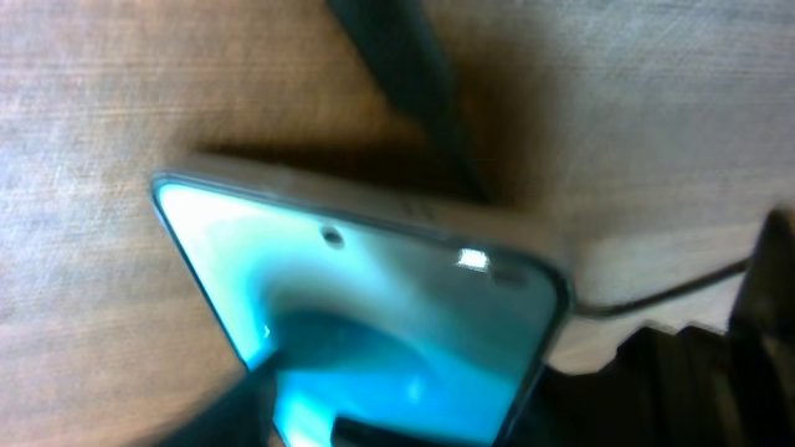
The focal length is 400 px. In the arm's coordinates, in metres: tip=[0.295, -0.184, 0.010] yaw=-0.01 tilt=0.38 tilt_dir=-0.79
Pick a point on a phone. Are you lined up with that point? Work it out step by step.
Phone: pixel (401, 286)
Going straight down, the gripper lands at: (395, 367)
Offset right in the image ≈ 0.001 m
Offset up in the image ≈ 0.036 m
Image right, in the arm's axes = (cos(yaw), sin(yaw)) = (cos(-0.01), sin(-0.01)) = (1.000, -0.010)
Image up, in the arm's axes = (-sin(yaw), cos(yaw)) = (0.010, 1.000)
Move = offset right × image right + offset up × image up = 0.001 × (1.000, -0.010) + 0.036 × (0.010, 1.000) = (0.001, 0.036) m
Goal = tip + move = (0.295, -0.184) + (0.001, 0.036) = (0.296, -0.148) m
Distance to move = √(0.001² + 0.036²) = 0.036 m
Lined up (within 0.02 m)? 0.036 ≥ 0.02, so no
